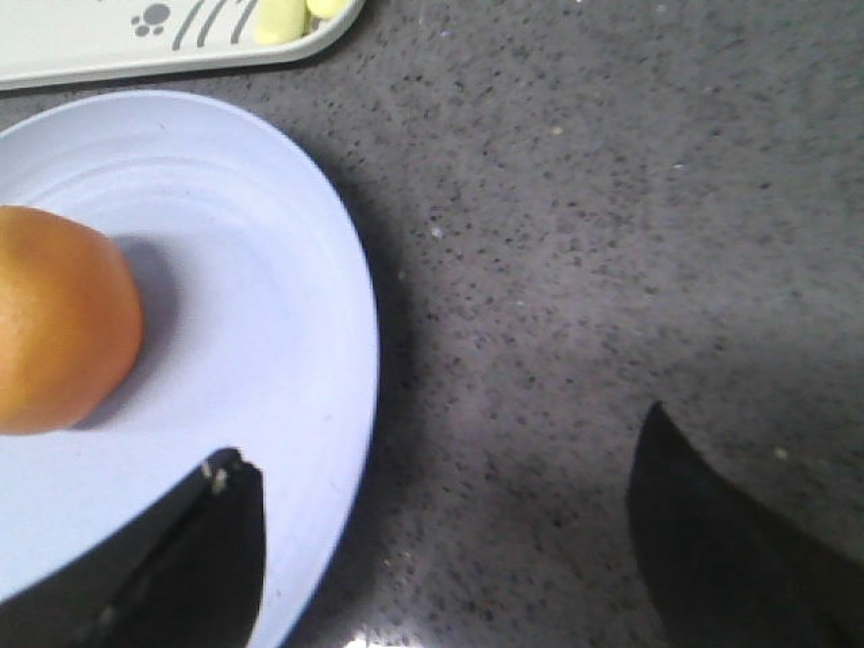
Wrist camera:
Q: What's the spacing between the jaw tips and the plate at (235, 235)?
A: 16.0 cm
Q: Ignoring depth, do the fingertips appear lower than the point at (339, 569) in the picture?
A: no
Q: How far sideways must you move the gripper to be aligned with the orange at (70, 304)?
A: 11.0 cm to the left
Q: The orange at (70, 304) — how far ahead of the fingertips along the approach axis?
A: 9.0 cm
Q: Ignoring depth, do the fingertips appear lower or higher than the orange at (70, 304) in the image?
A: lower
